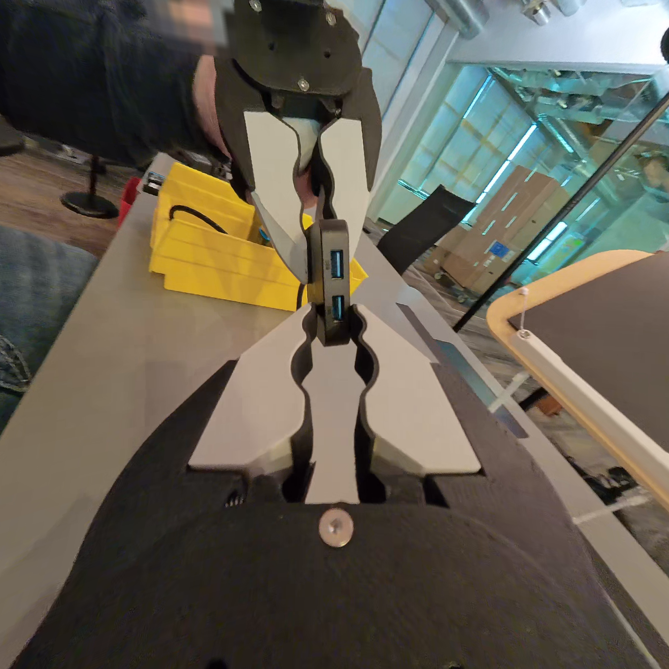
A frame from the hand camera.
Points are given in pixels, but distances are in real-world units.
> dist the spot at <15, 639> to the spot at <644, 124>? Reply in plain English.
The actual distance between the spot at <15, 639> and the spot at <644, 124> is close to 230.2 centimeters.
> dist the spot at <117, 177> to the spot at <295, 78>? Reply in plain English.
The actual distance between the spot at <117, 177> and the spot at <295, 78> is close to 256.8 centimeters.
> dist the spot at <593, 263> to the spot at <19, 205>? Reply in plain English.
The actual distance between the spot at <593, 263> and the spot at <19, 205> is close to 214.3 centimeters.
